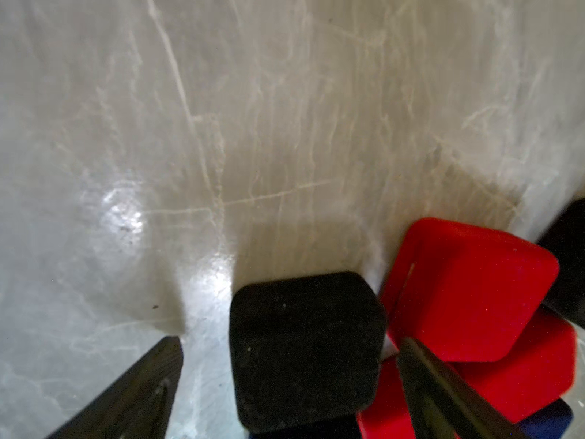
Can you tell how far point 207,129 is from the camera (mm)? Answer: Depth: 79 millimeters.
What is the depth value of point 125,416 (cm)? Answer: Looks like 6.9 centimeters.
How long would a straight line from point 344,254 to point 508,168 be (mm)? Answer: They're about 79 millimeters apart.
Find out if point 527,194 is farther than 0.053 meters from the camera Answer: yes
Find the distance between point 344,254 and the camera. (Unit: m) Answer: The camera is 0.108 meters from point 344,254.
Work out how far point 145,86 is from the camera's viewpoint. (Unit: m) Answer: Maybe 0.071 meters.
